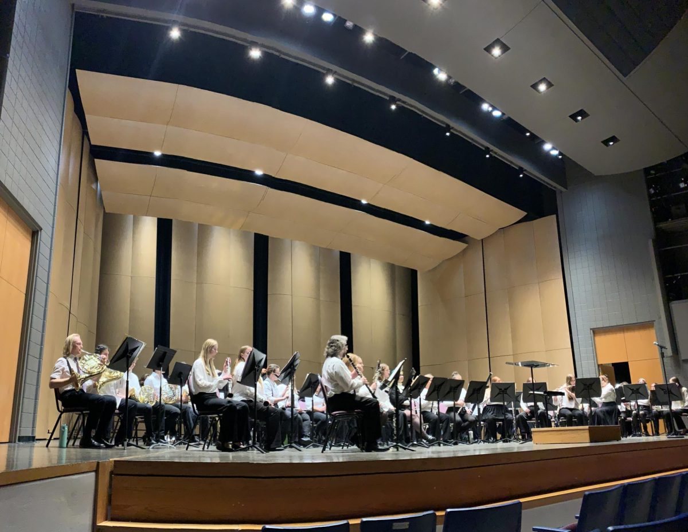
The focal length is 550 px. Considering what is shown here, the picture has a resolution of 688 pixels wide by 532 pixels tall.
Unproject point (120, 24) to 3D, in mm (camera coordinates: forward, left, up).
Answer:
(8211, 3333, 3602)

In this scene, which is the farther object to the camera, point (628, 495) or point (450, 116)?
point (450, 116)

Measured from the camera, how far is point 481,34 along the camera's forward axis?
855 centimetres

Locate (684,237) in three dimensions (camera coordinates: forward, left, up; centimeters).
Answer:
(1372, -848, 71)

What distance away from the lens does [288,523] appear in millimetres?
2730

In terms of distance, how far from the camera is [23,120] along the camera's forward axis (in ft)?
20.2

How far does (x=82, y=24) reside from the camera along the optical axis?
820 centimetres

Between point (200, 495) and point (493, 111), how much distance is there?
33.6ft

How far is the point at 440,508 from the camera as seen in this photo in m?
3.18

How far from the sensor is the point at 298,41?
28.2 ft

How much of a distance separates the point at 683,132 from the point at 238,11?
946 centimetres

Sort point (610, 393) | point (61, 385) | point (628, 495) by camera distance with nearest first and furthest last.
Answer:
point (628, 495) → point (61, 385) → point (610, 393)

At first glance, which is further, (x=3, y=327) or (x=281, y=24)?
(x=281, y=24)

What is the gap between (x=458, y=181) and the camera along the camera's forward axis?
12125mm

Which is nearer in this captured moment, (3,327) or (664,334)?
(3,327)

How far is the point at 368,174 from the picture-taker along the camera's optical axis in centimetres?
1147

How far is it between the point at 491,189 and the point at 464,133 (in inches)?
88.1

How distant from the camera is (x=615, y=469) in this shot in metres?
4.98

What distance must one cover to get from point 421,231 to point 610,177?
4.85 meters

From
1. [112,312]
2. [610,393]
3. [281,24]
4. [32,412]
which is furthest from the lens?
[112,312]

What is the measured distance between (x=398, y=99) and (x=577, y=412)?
6526mm

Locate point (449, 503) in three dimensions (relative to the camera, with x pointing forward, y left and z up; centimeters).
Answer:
(324, -62, -139)

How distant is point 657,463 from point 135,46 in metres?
8.79
